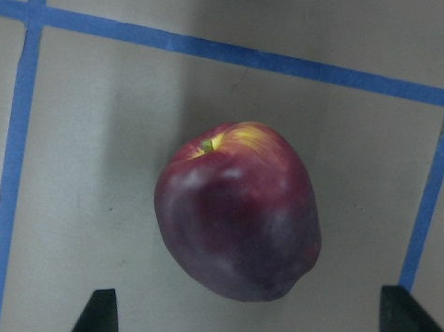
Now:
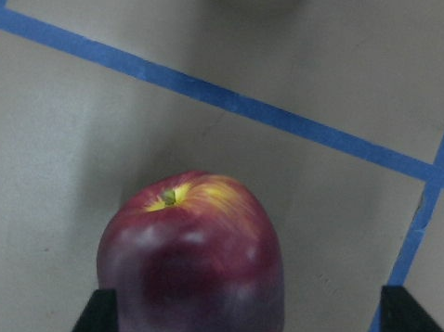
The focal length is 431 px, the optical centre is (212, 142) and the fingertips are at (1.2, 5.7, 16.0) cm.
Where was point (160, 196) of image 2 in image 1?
[199, 147]
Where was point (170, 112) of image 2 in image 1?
[199, 76]
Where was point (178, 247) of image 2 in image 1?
[219, 183]
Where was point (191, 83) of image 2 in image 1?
[214, 47]
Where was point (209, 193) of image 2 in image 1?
[240, 136]
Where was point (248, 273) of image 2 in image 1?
[282, 197]
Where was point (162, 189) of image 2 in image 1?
[200, 140]
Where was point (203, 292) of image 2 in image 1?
[246, 217]
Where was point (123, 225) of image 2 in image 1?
[171, 173]
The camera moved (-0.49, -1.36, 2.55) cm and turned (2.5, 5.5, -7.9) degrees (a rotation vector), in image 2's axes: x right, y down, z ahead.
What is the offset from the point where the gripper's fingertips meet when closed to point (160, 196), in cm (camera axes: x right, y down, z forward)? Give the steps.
Same point in image 1: (199, 147)
Lens distortion: small
Corrected for the turn = (199, 147) rotated by (-2.5, -5.5, 7.9) degrees = (156, 161)
Shift in y = 161 − 196 = -35 px
Pixels from centre = 161 − 142 = 19 px
Depth = (focal length × move down − pixels from centre × move ahead) / shift = (431 × (-1.36) − 19 × 2.55) / (-35) = (-586.16 − 48.45) / (-35) = -634.61 / (-35) = 18.1 cm
Right of the camera = (x − centre x) × depth / focal length = (160 − 212) × 18.1 / 431 = -2.2 cm
Down from the camera = (y − centre y) × depth / focal length = (196 − 142) × 18.1 / 431 = 2.3 cm
Offset = (right, down, depth) − fingertips = (-2.2, 2.3, 18.1) − (1.2, 5.7, 16.0) = (-3.4, -3.4, 2.1) cm
Between the fingers? no
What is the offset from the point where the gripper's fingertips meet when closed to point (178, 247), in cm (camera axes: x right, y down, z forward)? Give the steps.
Same point in image 1: (219, 183)
Lens distortion: small
Corrected for the turn = (219, 183) rotated by (-2.5, -5.5, 7.9) degrees = (171, 200)
Shift in y = 200 − 247 = -47 px
Pixels from centre = 200 − 142 = 58 px
Depth = (focal length × move down − pixels from centre × move ahead) / shift = (431 × (-1.36) − 58 × 2.55) / (-47) = (-586.16 − 147.9) / (-47) = -734.06 / (-47) = 15.6 cm
Right of the camera = (x − centre x) × depth / focal length = (178 − 212) × 15.6 / 431 = -1.2 cm
Down from the camera = (y − centre y) × depth / focal length = (247 − 142) × 15.6 / 431 = 3.8 cm
Offset = (right, down, depth) − fingertips = (-1.2, 3.8, 15.6) − (1.2, 5.7, 16.0) = (-2.4, -1.9, -0.4) cm
Between the fingers? no
